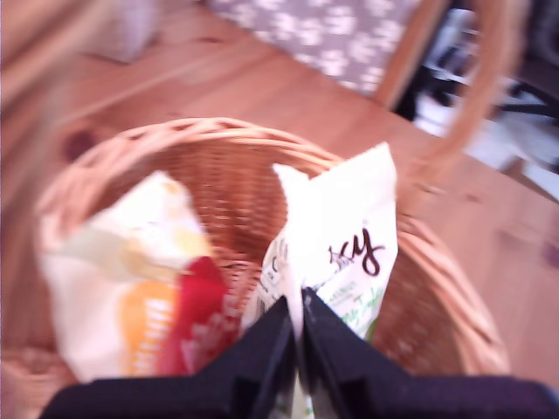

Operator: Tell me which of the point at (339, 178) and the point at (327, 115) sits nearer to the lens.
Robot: The point at (339, 178)
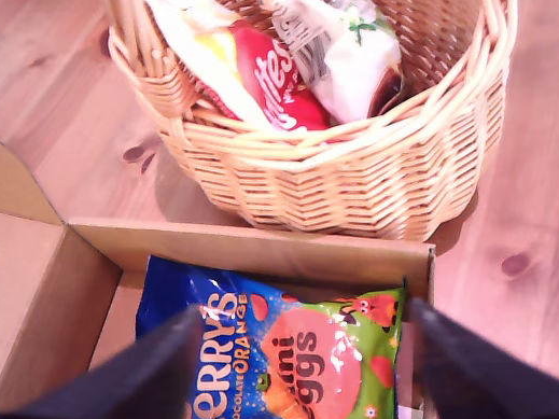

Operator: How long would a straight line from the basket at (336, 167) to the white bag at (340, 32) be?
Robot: 6.6 cm
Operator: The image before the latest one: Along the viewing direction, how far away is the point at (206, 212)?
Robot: 29.5 cm
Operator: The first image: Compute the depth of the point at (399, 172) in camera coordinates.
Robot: 41.3 cm
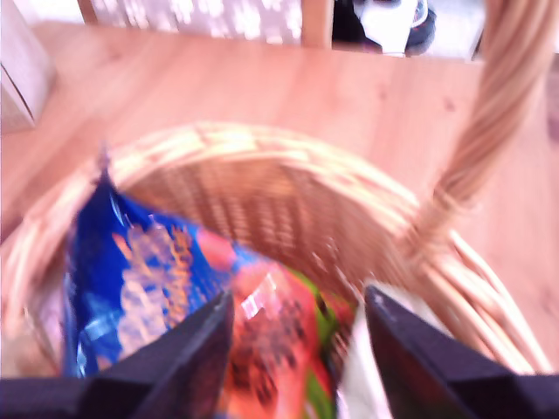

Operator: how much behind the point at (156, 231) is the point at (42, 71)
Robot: 23.3 cm
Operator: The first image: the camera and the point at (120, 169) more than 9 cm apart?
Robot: Yes
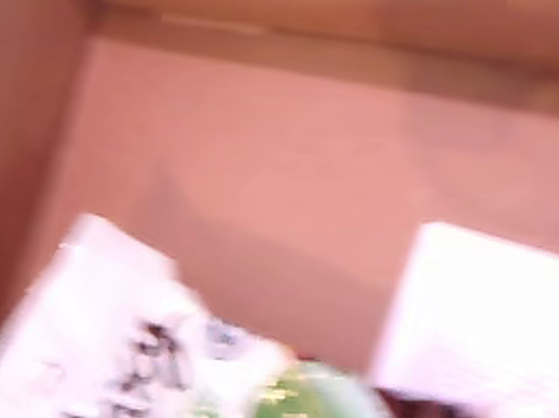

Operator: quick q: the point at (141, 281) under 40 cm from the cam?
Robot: Yes
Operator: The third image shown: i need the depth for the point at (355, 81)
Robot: 37.3 cm
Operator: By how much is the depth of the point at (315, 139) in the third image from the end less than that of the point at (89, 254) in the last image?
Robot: 5.7 cm
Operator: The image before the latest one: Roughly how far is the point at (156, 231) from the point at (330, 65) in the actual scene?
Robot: 28.7 cm
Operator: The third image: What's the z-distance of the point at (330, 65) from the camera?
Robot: 38.5 cm
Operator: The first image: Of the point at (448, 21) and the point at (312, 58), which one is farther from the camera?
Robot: The point at (312, 58)
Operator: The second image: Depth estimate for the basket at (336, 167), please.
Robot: 20.2 cm
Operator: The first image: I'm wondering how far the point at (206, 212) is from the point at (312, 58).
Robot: 33.9 cm
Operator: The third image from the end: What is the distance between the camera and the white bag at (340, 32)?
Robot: 22.2 cm
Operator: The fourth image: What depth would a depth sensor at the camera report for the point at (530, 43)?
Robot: 28.0 cm
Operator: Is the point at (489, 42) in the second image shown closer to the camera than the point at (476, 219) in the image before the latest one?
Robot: Yes
